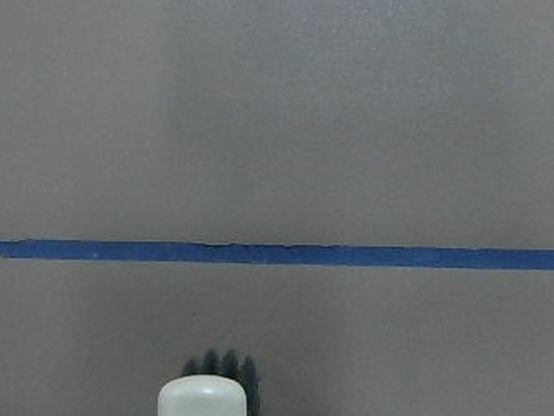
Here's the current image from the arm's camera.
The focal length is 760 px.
Please tell me the depth of the point at column 393, row 224 as seen from the camera.
1) 22 cm
2) 12 cm
3) 38 cm
3
distance from camera to the point at column 255, row 51?
1) 40 cm
2) 23 cm
1
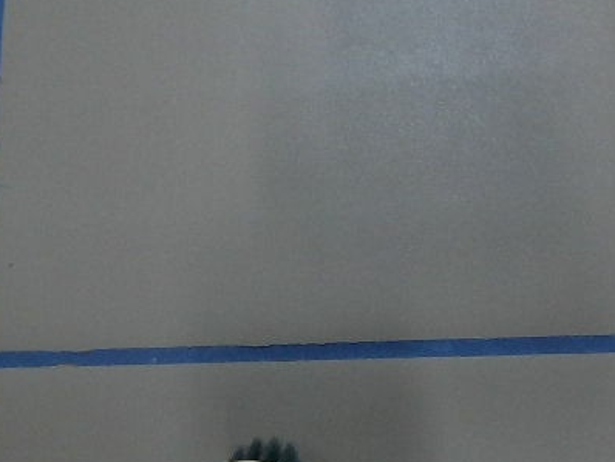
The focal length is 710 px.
Please tell me the depth of the point at column 133, row 414 as seen from the camera.
1) 22 cm
2) 42 cm
3) 82 cm
2
distance from camera to the point at column 266, row 374?
1) 11 cm
2) 41 cm
3) 81 cm
4) 21 cm
2
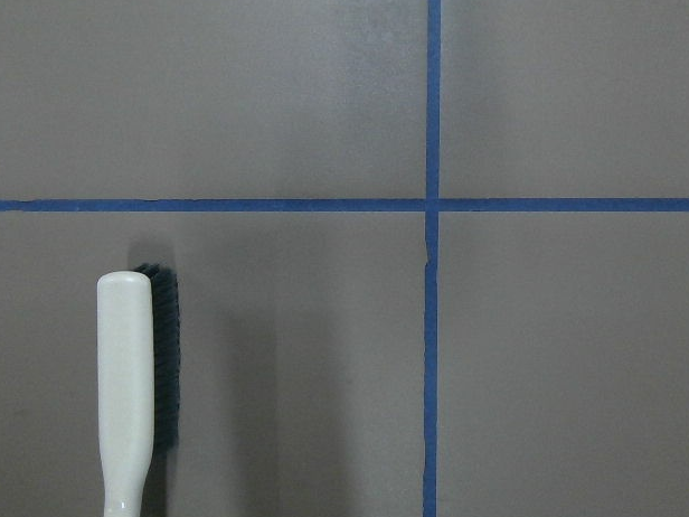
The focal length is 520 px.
Please tell me the depth of the point at column 243, row 289 as seen from the camera.
1) 41 cm
2) 20 cm
3) 9 cm
1
distance from camera to the point at column 432, row 384?
1) 8 cm
2) 87 cm
3) 18 cm
4) 40 cm
4
